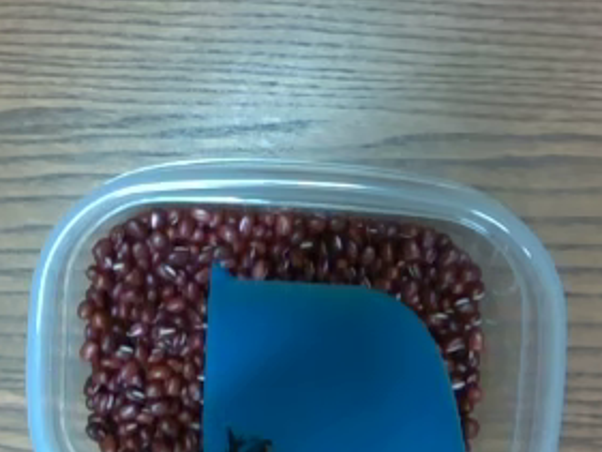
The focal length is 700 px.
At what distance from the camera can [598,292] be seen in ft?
0.919

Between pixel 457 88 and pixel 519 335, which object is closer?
pixel 519 335

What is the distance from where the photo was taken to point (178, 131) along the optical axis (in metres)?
0.274

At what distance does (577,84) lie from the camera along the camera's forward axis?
277mm

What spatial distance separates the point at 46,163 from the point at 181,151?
0.056 m

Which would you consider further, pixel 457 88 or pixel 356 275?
pixel 457 88

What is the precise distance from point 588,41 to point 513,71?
30mm

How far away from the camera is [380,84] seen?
0.275 metres

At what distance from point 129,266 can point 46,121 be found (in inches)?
3.43

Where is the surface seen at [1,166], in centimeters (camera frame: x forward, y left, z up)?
(27.3, 12.3, 2.5)

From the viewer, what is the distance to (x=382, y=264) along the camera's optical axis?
0.785 feet

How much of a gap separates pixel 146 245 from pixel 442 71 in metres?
0.133

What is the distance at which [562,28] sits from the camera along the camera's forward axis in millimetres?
276

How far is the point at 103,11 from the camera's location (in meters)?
0.272

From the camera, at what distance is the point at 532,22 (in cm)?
27.6

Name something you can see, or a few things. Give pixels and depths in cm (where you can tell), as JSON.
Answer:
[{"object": "beans", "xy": [155, 315], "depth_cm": 22.7}, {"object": "scoop", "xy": [337, 435]}, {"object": "tub", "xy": [513, 350]}]

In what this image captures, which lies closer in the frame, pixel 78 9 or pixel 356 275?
pixel 356 275

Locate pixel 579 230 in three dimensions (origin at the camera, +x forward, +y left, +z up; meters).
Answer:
(0.279, -0.105, -0.002)
